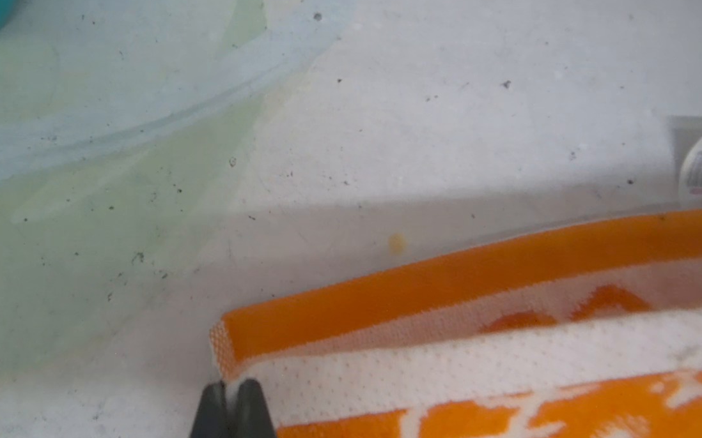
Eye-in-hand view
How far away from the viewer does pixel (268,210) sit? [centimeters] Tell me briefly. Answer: Maybe 14.1 centimeters.
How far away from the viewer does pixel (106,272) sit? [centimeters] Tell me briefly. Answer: Maybe 12.2 centimeters.
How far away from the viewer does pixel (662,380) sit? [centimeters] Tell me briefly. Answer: Maybe 16.0 centimeters.
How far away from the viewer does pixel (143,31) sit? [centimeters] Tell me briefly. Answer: Maybe 12.8 centimeters.
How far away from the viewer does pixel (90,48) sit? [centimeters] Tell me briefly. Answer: Maybe 12.2 centimeters.
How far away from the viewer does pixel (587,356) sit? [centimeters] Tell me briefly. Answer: Maybe 14.9 centimeters.
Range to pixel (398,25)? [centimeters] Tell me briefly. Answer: That's 16.0 centimeters.
